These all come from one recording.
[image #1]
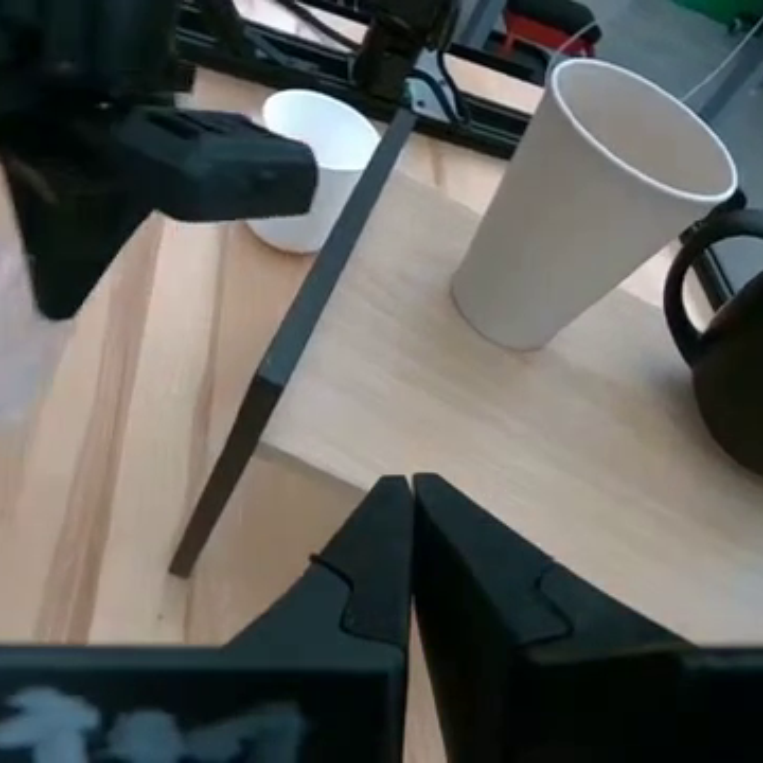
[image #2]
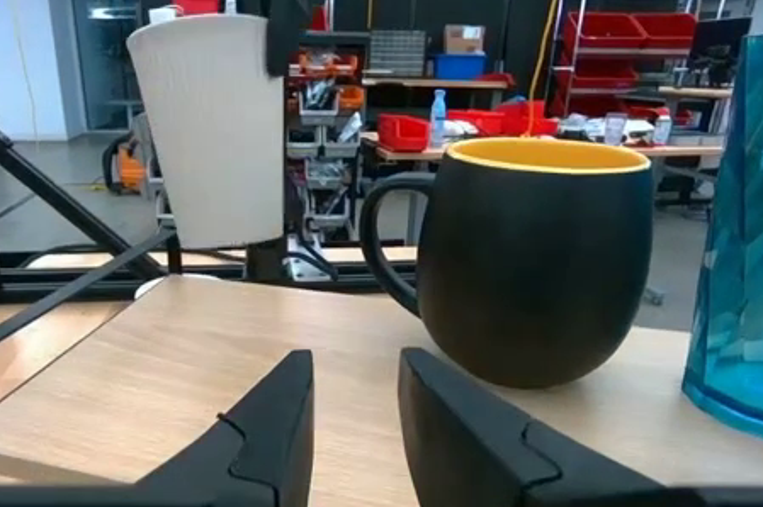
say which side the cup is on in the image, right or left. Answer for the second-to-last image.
right
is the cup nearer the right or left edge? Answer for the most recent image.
left
